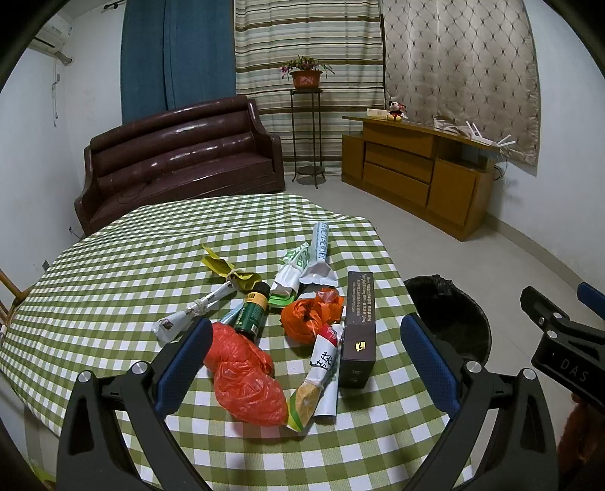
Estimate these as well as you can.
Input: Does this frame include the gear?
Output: no
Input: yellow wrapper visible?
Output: yes
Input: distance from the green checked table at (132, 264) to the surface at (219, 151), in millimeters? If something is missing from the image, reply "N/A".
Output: 1963mm
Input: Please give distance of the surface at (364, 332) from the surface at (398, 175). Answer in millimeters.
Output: 1716mm
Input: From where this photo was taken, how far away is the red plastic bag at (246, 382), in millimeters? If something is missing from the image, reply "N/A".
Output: 133mm
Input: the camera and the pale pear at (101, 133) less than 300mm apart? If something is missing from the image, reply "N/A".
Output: N/A
